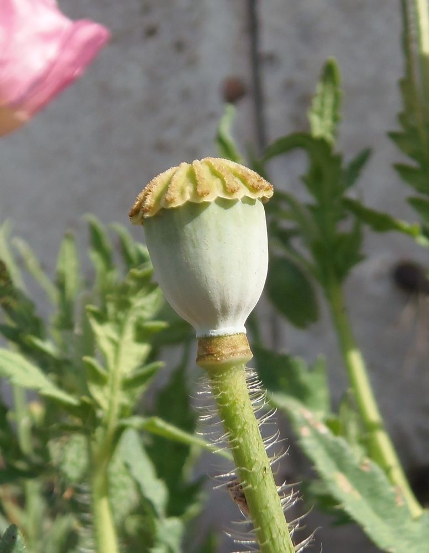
Q: How far would I have to move to get from the brown ring below capsule @ x=223, y=350 to point x=240, y=413 in a straight line? (Unit: mm)
A: 8mm
Q: Who's farther from the camera here, point x=165, y=226 or point x=4, y=367?
[A] point x=165, y=226
[B] point x=4, y=367
A: B
Q: Quick one: the brown ring below capsule nearer the lens than point x=104, y=377?
[A] Yes
[B] No
A: A
Q: So how far away from us is the poppy seed pod in this picture?
[A] 69mm
[B] 123mm
A: B
Q: Report the point-to-point distance between the poppy seed pod @ x=207, y=240 and point x=165, y=226. (Unit: mm)
A: 5mm
Q: What distance is point x=240, y=413 from the camera at?
[A] 127mm
[B] 277mm
[C] 26mm
[D] 58mm
A: A
